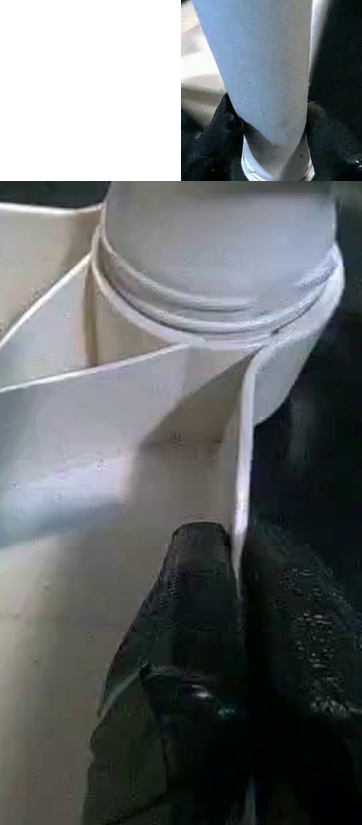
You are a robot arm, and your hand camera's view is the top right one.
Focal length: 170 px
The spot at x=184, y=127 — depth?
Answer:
From where the picture was taken, the spot at x=184, y=127 is about 19.3 centimeters away.
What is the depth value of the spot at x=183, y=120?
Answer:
In this image, the depth of the spot at x=183, y=120 is roughly 20.1 centimeters.
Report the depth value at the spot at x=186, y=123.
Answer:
The depth of the spot at x=186, y=123 is 19.8 centimeters.
